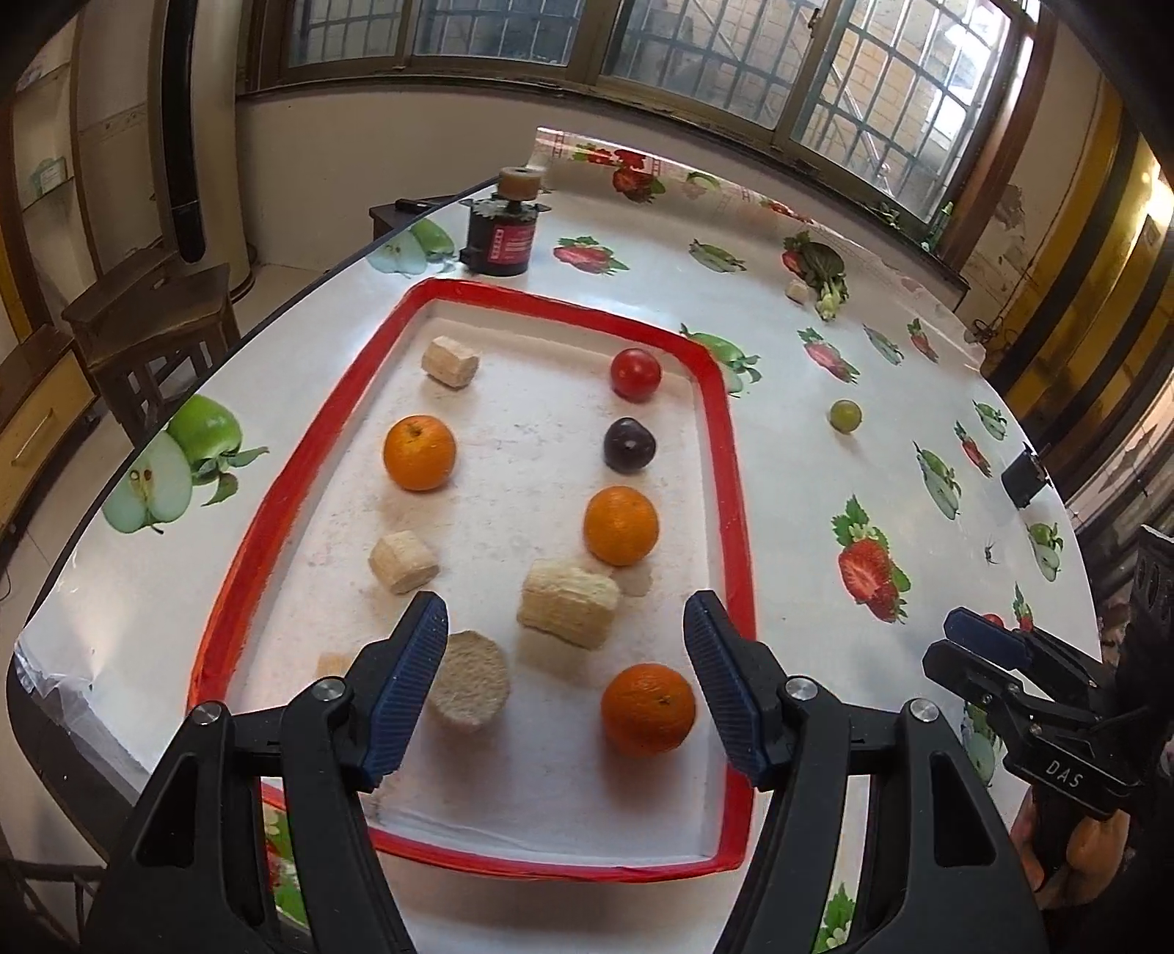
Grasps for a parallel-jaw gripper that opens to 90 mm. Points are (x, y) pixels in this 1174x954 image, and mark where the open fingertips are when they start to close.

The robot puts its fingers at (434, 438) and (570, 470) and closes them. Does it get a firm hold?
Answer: No

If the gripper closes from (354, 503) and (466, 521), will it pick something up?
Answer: No

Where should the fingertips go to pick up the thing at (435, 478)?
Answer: [[365, 505], [467, 430]]

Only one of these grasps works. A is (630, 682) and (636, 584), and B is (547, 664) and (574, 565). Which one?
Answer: B

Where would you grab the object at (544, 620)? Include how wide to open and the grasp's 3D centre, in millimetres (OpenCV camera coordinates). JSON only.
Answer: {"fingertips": [[508, 583], [619, 612]], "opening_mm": 48, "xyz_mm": [0, 48, 183]}

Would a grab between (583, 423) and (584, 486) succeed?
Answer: No

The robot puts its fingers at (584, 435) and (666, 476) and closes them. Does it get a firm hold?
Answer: Yes

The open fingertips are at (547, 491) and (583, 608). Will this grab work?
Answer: No

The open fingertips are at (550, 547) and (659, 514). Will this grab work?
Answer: Yes

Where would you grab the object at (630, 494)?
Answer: [[562, 507], [666, 569]]

